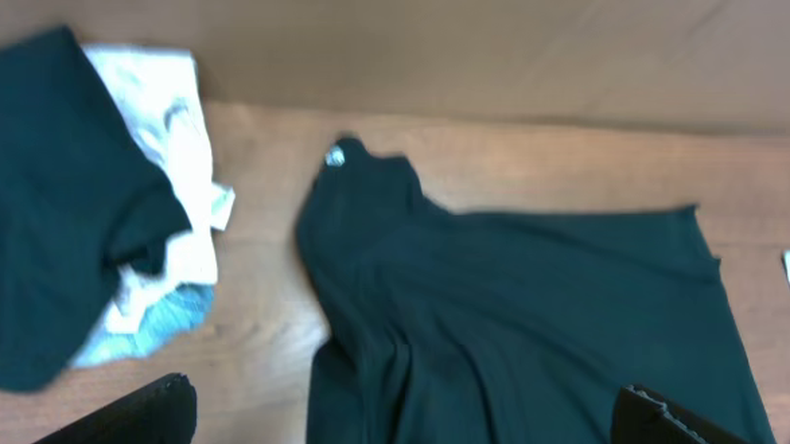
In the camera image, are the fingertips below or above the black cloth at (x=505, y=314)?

below

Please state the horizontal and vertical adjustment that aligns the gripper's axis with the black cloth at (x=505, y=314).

right by 11.3 cm; down by 22.1 cm

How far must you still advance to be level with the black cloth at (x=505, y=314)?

34.3 cm

